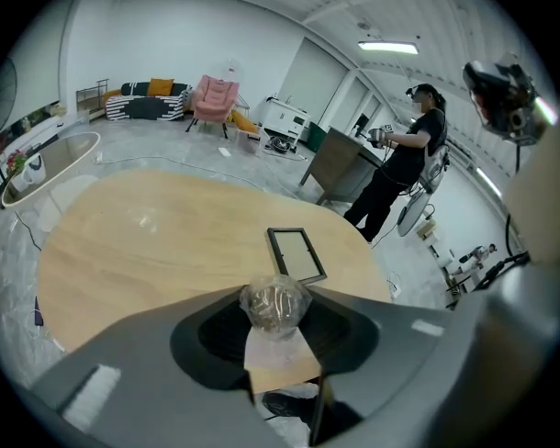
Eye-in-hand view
| viewer distance to the spot at <201, 166> | 118.3 centimetres. |
| deeper object, the spot at <351, 246> vs the spot at <288, 227> | The spot at <351, 246>. |
| nearest to cam (the spot at <204, 195>|the spot at <288, 271>) | The spot at <288, 271>. |
| camera-to-spot at <166, 191> distance | 30.7 centimetres. |
| depth at the spot at <335, 272> | 36.1 centimetres. |
